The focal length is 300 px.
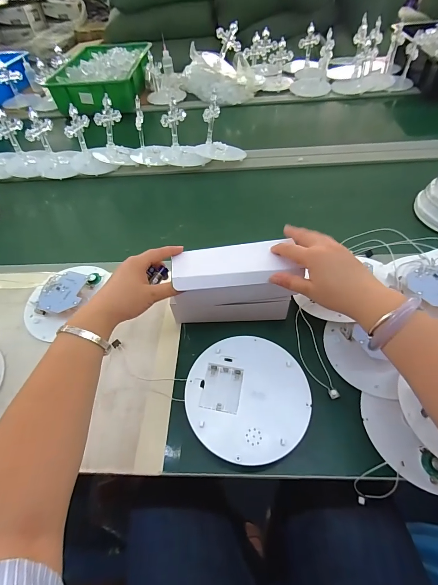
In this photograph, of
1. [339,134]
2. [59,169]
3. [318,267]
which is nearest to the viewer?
[318,267]

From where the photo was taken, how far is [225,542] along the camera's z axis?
47.0 cm

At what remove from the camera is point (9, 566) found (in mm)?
188

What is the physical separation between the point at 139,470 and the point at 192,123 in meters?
0.711

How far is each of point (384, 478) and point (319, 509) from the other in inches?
5.64

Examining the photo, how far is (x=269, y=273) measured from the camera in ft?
1.251

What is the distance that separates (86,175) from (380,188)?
0.671 meters

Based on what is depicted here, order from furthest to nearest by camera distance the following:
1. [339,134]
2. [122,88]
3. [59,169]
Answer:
1. [339,134]
2. [122,88]
3. [59,169]

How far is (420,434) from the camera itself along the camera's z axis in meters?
0.318

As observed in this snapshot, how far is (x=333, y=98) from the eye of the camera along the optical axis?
2.978ft

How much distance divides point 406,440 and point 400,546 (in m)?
0.179

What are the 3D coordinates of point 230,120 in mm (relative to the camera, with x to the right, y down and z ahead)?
(41, -603, 1041)

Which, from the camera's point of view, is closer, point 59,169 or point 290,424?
point 290,424

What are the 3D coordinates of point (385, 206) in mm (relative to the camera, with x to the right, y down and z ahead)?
(344, -177, 612)

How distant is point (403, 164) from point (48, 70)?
1091 millimetres

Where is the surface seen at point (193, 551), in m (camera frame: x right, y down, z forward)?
(-0.038, 0.388, 0.444)

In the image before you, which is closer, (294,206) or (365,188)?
(365,188)

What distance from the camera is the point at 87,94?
878 millimetres

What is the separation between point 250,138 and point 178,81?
311 millimetres

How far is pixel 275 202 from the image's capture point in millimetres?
746

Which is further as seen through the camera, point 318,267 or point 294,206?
point 294,206

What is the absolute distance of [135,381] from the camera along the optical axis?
0.412m

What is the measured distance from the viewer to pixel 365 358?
39.9 cm
